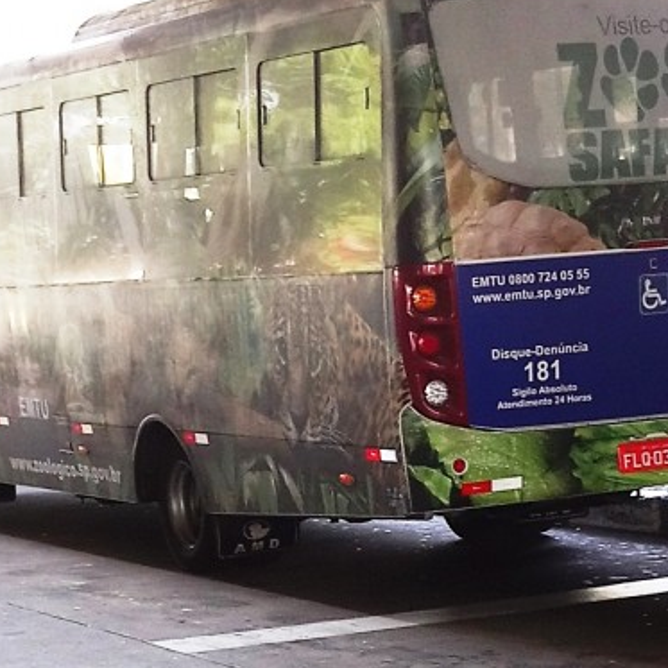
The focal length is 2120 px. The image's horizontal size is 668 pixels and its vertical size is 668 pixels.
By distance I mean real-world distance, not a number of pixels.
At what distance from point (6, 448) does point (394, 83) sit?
16.3 feet

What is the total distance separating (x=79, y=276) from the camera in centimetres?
1217

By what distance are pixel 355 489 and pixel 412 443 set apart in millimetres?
543

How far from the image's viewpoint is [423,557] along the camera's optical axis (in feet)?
38.7

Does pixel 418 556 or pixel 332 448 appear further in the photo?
pixel 418 556

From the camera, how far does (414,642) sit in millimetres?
9106

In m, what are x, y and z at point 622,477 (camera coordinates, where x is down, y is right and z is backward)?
(0.64, 1.28, -9.47)

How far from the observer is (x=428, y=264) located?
926cm

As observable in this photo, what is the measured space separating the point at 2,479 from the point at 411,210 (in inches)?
197

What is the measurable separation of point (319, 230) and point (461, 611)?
189 centimetres

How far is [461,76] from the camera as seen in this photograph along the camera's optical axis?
9300 millimetres

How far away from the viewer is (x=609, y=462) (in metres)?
9.47

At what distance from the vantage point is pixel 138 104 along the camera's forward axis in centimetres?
1136

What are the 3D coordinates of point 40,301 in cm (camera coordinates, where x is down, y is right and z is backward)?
(-19, -175, -1266)

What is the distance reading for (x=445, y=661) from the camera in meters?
8.62

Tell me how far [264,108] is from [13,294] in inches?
129

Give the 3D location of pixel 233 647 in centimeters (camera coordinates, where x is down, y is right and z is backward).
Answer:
(134, -43, -912)

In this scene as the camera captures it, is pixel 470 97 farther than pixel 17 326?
No

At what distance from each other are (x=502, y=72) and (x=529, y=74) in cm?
12

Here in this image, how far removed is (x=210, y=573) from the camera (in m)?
11.4
